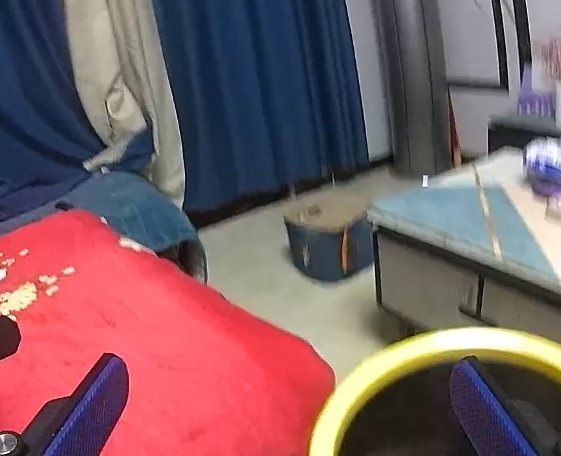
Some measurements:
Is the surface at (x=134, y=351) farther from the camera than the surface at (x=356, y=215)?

No.

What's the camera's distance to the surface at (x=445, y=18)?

That's 2.02 m.

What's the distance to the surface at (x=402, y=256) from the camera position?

The camera is 0.84 m from the surface at (x=402, y=256).

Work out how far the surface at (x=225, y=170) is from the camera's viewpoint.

2.06 m.

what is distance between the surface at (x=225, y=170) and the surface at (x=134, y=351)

Roughly 1.80 m in a straight line.

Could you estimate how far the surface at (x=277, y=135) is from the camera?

Depth: 2.12 m.

